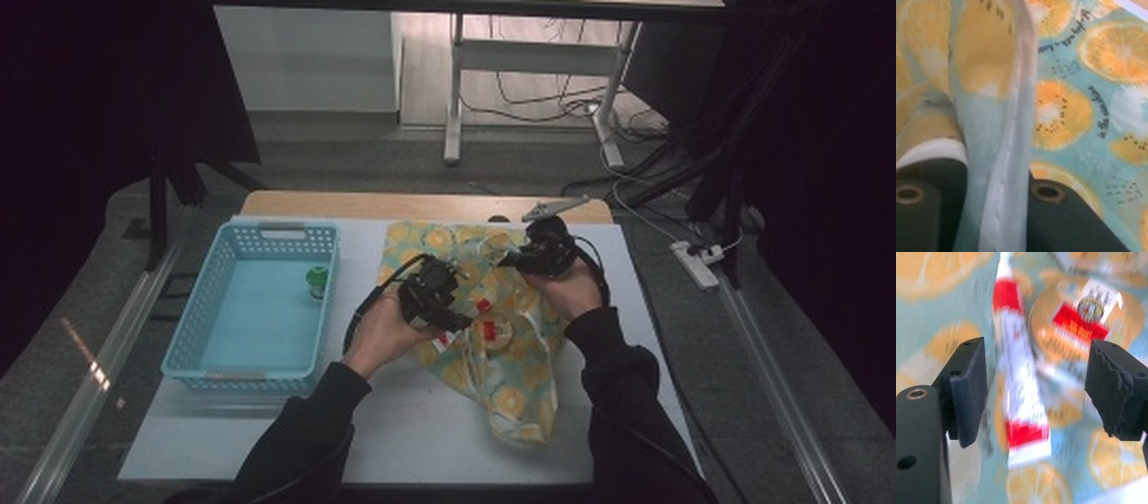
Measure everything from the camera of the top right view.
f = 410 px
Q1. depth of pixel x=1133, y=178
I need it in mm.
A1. Maybe 233 mm.

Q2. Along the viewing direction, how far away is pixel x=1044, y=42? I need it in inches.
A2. Close to 11.0 in.

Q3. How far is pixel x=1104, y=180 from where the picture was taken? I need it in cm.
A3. Its depth is about 23.1 cm.

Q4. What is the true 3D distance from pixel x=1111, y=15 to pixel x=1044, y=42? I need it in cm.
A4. approx 4.9 cm

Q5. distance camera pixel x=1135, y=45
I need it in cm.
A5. I'd say 27.7 cm.

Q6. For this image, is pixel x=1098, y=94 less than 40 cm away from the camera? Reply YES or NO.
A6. YES.

